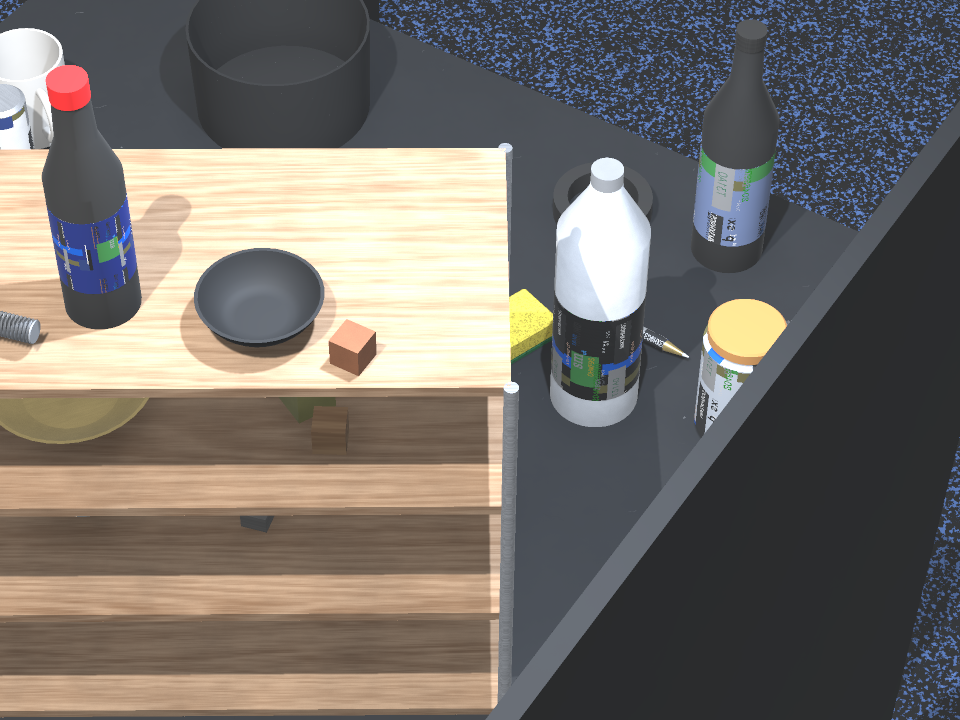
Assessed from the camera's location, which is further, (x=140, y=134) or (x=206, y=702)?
(x=140, y=134)

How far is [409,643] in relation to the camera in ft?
7.182

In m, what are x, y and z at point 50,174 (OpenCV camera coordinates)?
(-0.314, -0.136, 1.751)

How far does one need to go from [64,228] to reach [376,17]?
2333 millimetres

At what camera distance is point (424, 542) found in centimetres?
208.4

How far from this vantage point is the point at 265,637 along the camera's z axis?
7.194 ft

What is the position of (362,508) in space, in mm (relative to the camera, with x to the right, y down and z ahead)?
(-94, 119, 1926)

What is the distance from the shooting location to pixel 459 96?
269.8 centimetres

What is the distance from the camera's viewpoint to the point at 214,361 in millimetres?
1833

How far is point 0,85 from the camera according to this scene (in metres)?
2.507

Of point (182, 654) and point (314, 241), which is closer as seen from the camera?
point (314, 241)

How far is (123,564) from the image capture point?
81.34 inches

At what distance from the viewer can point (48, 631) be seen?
86.45 inches

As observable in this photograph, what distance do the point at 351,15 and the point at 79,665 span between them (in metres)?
0.855

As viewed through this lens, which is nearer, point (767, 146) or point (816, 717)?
point (767, 146)

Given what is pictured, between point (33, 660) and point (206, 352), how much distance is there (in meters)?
0.478

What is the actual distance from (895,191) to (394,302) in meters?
0.466

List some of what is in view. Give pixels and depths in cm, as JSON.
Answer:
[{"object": "cube", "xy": [352, 347], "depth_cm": 180.8}]
